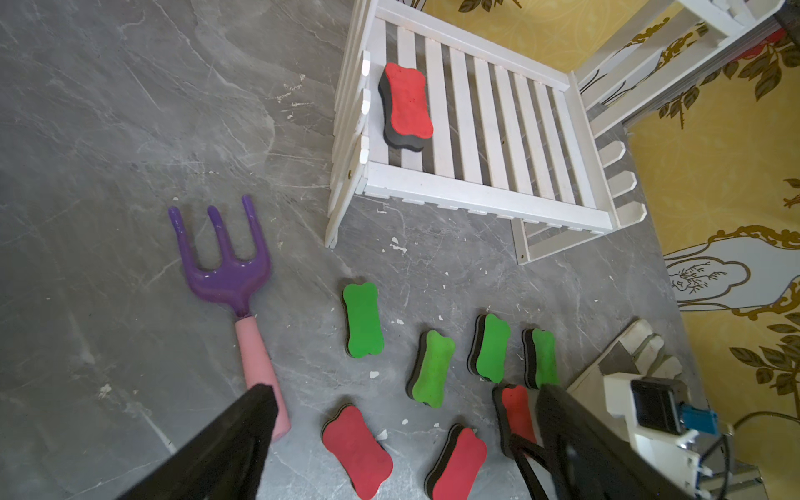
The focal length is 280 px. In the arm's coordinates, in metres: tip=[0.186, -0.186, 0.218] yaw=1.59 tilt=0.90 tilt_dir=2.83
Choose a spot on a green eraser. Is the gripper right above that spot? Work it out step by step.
Green eraser: pixel (365, 336)
Where the gripper would land: (322, 372)
Error right in the picture ≈ 0.039 m
Error up in the picture ≈ 0.032 m
Picture right, in the arm's axes = (cos(yaw), sin(yaw)) = (cos(1.59), sin(1.59)) = (-0.019, 1.000)
Picture up, in the arm's axes = (-sin(yaw), cos(yaw)) = (-1.000, -0.019)
Move = error right * picture right + error up * picture up = 0.039 * (-0.019, 1.000) + 0.032 * (-1.000, -0.019) = (-0.033, 0.038) m
Goal = tip + move = (0.186, -0.186) + (-0.033, 0.038) = (0.153, -0.148) m
Distance to move = sqrt((-0.033)^2 + 0.038^2) = 0.050 m
Lined up (within 0.02 m)? 0.050 >= 0.02, so no
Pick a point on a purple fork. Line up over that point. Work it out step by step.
Purple fork: pixel (226, 285)
Where the gripper would land: (322, 372)
Error right in the picture ≈ -0.098 m
Error up in the picture ≈ 0.074 m
Picture right, in the arm's axes = (cos(yaw), sin(yaw)) = (cos(1.59), sin(1.59)) = (-0.019, 1.000)
Picture up, in the arm's axes = (-sin(yaw), cos(yaw)) = (-1.000, -0.019)
Move = error right * picture right + error up * picture up = -0.098 * (-0.019, 1.000) + 0.074 * (-1.000, -0.019) = (-0.072, -0.099) m
Goal = tip + move = (0.186, -0.186) + (-0.072, -0.099) = (0.114, -0.285) m
Distance to move = sqrt((-0.072)^2 + (-0.099)^2) = 0.122 m
Already lined up (within 0.02 m)? 0.122 >= 0.02, so no
